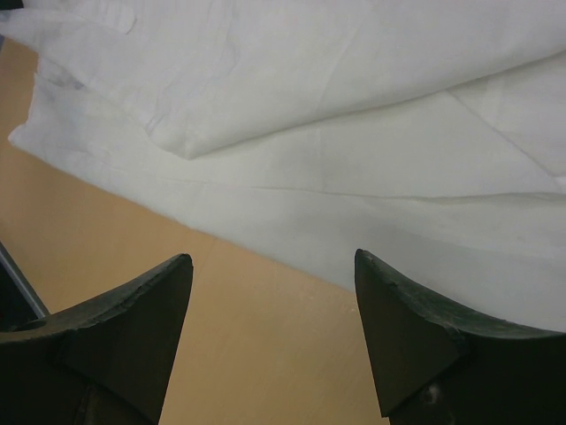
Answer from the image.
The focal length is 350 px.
> what sideways move puts the gripper in line with the white cloth near (443, 181)? I need it in centimetres.
right by 9.9 cm
> What depth would a depth sensor at the camera report for the white cloth near (443, 181)? I need it in centimetres.
20.4 cm
